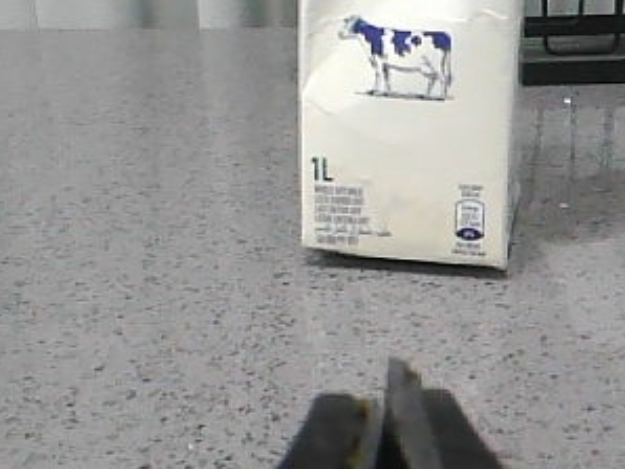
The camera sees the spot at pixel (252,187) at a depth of 46cm.
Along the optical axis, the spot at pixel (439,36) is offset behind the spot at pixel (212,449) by 6cm.
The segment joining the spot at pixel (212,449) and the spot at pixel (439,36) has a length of 15cm.
